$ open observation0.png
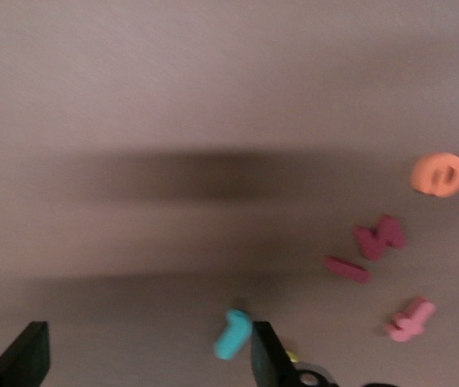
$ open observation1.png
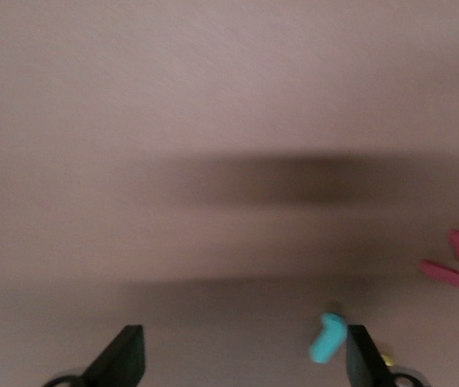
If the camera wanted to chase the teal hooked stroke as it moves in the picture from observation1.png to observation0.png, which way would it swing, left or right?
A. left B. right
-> A. left
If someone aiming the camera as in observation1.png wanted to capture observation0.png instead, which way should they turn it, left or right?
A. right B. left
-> A. right
